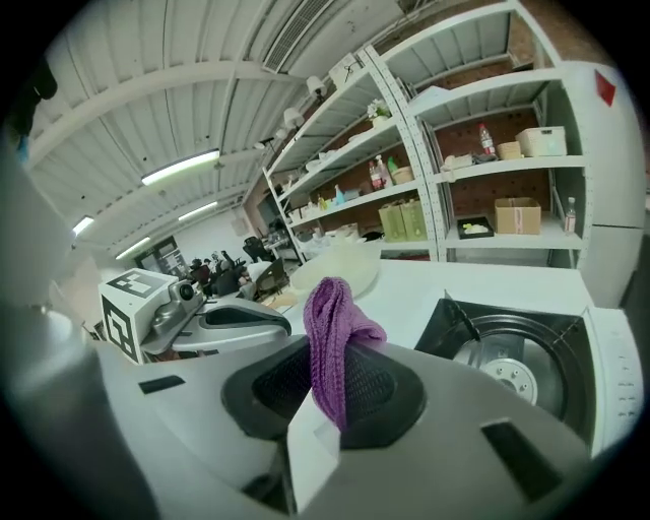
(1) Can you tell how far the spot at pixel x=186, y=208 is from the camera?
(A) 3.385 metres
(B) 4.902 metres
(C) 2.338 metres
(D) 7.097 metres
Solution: (A) 3.385 metres
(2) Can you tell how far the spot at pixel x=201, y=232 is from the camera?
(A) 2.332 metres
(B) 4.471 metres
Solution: (B) 4.471 metres
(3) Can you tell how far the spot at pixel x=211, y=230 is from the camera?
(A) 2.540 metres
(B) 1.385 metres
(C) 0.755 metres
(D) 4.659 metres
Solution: (D) 4.659 metres
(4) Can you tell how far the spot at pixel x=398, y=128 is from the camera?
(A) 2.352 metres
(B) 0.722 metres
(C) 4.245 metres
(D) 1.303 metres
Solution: (B) 0.722 metres
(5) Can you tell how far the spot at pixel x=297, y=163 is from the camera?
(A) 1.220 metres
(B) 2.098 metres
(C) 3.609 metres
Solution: (B) 2.098 metres
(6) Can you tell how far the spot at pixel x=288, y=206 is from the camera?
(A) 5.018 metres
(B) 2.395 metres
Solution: (B) 2.395 metres
